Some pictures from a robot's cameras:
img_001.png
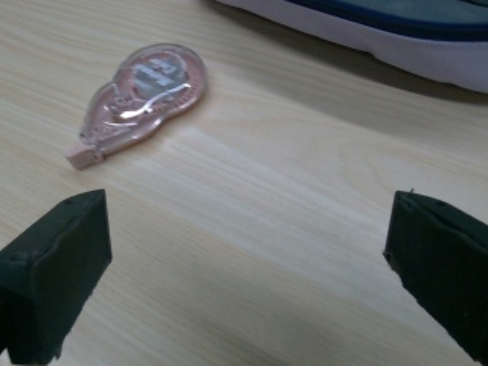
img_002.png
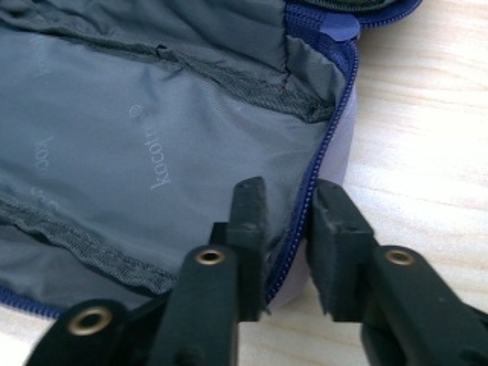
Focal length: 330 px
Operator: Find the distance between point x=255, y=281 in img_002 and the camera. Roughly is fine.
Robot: 0.07 metres.
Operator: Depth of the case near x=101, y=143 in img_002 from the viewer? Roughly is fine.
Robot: 0.15 metres.
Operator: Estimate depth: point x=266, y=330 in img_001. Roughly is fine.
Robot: 0.13 metres.
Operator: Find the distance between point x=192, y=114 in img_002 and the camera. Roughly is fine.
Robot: 0.15 metres.
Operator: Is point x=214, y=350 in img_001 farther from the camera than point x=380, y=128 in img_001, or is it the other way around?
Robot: Point x=380, y=128 in img_001.
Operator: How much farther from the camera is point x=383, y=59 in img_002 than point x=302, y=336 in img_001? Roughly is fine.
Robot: 0.03 metres.
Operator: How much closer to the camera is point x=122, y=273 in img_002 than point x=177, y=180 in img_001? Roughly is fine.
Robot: 0.05 metres.
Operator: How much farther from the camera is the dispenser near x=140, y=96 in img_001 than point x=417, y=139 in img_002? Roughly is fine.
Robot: 0.04 metres.
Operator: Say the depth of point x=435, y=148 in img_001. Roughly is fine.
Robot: 0.17 metres.
